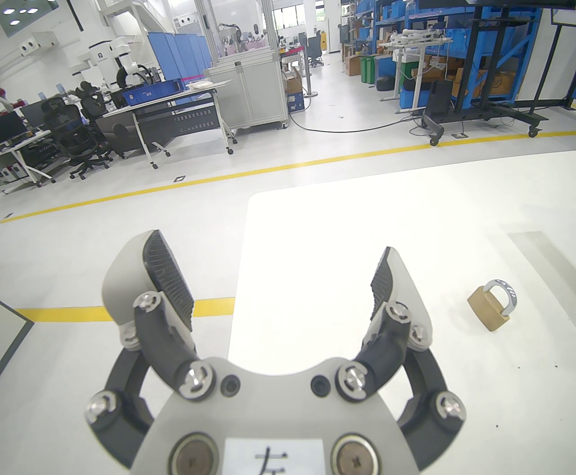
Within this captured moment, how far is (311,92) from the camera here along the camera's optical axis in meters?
4.463

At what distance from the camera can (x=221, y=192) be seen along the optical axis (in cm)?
204.6

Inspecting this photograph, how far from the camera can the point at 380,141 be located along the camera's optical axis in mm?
2216

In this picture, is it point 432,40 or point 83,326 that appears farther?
point 432,40

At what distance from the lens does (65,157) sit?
376.3 centimetres

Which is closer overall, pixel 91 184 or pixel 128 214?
pixel 128 214

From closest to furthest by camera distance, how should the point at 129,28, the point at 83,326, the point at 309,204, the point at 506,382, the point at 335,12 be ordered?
1. the point at 506,382
2. the point at 309,204
3. the point at 83,326
4. the point at 129,28
5. the point at 335,12

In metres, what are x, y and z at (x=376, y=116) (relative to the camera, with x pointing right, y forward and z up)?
(1.272, 2.788, 1.607)

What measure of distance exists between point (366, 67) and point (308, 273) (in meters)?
5.694

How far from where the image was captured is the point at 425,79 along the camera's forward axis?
258.8 centimetres

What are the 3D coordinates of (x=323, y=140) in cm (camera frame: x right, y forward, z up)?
(49.9, 249.8, 114.1)

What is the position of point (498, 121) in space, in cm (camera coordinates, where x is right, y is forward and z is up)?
(236.7, 213.2, 126.4)

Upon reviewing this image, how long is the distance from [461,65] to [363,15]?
184.81 inches

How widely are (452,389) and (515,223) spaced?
1.017ft

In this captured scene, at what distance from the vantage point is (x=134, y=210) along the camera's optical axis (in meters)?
2.120

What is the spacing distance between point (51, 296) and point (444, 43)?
4.679 meters

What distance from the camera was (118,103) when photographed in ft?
9.361

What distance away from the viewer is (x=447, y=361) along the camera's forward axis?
231 mm

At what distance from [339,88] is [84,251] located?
16.598ft

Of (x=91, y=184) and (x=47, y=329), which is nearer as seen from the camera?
(x=47, y=329)

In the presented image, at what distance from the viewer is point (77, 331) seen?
1179 millimetres

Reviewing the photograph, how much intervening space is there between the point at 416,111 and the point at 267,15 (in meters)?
2.169

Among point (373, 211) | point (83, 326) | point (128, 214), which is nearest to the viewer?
point (373, 211)
